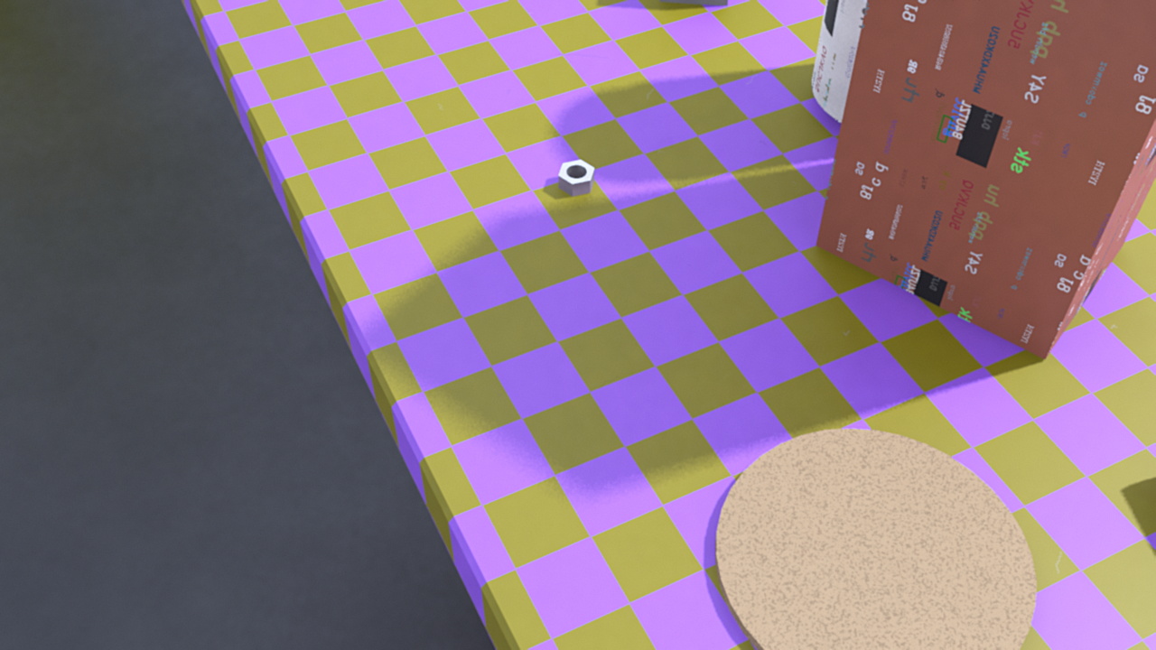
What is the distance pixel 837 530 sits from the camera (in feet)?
1.180

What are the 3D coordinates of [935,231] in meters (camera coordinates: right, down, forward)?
(0.123, -0.032, 0.406)

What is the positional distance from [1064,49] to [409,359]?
229 mm

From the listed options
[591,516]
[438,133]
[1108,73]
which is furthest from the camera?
[438,133]

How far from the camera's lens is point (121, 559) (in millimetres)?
1170

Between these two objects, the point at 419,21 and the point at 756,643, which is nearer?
the point at 756,643

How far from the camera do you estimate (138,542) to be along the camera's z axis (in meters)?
1.184

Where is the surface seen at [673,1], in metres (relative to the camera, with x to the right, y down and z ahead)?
(0.045, -0.152, 0.556)

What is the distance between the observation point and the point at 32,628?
112.0 cm

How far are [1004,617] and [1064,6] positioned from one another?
17.4cm

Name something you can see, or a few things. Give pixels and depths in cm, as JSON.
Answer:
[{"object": "nut", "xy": [576, 171], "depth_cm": 47.1}]

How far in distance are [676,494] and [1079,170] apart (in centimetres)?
15.7

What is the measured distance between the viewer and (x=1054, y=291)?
389 mm

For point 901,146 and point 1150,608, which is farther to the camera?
point 901,146

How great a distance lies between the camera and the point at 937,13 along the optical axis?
0.354m

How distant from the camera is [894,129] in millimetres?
391

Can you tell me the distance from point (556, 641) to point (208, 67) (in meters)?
1.542

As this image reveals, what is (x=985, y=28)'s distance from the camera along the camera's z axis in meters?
0.347
